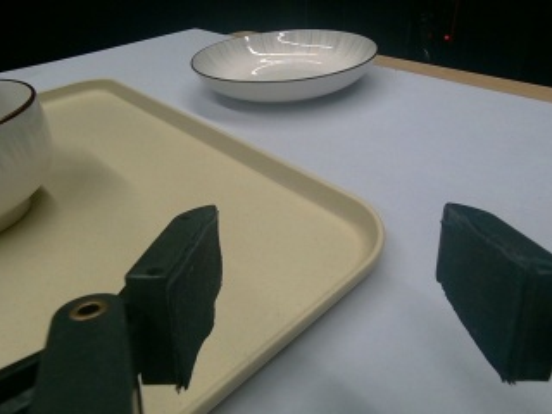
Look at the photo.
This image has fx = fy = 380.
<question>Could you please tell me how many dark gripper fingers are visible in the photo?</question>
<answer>Two fingers</answer>
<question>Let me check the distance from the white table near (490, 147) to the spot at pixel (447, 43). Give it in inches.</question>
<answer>71.2</answer>
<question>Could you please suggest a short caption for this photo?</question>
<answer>Gripper above tableware on a table</answer>
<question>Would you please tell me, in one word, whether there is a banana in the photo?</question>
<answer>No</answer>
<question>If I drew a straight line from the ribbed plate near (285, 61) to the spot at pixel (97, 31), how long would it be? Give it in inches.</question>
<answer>19.0</answer>
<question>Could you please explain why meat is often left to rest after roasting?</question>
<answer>Resting lets the juices settle back through the meat, so less is lost when it is carved.</answer>
